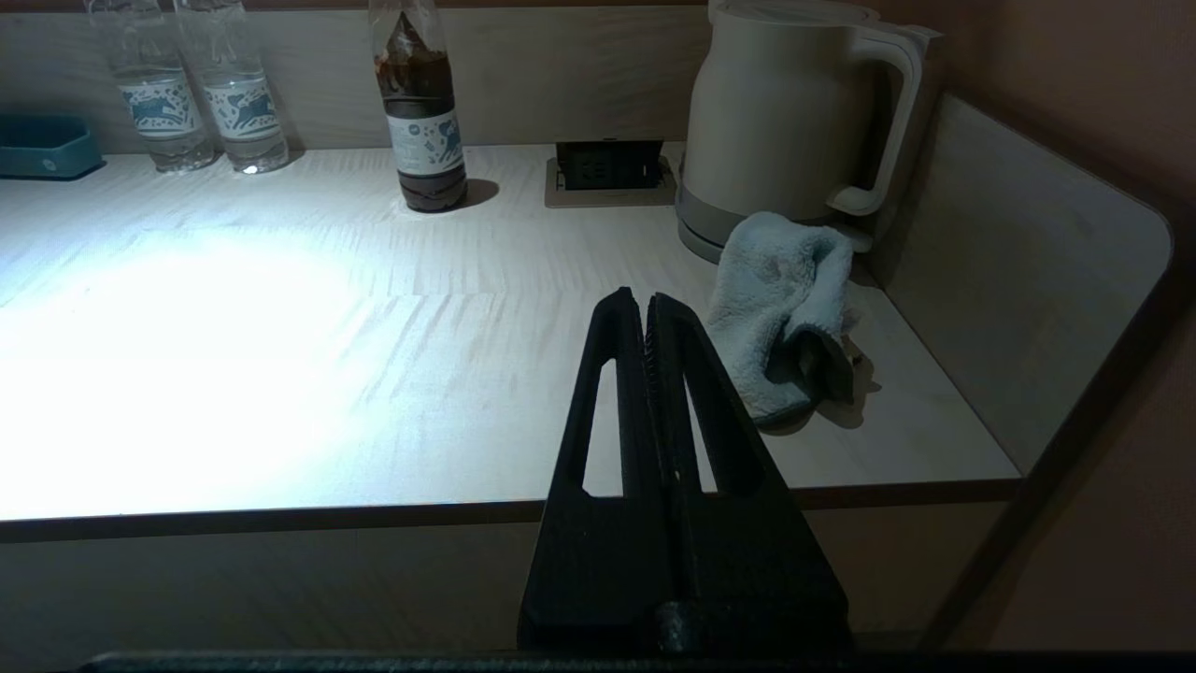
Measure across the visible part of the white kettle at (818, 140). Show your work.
Actual size ~ 16.4 cm
Edge pixels: (689, 111), (897, 159)
Size in pixels = sqrt((897 - 689)**2 + (159 - 111)**2) = 213 px
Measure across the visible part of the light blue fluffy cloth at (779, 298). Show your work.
Actual size ~ 13.7 cm
Edge pixels: (779, 215), (779, 423)
Size in pixels = 423 - 215 = 208 px
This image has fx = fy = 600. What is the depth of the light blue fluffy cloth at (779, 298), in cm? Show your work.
Distance from the camera = focal length * actual size / size in pixels = 600 * 13.7 / 208 = 39.5 cm
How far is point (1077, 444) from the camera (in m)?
0.311
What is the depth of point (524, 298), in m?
0.471
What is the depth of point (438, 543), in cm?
33.2
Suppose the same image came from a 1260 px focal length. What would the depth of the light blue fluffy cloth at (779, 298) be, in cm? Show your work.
Distance from the camera = focal length * actual size / size in pixels = 1260 * 13.7 / 208 = 83.0 cm
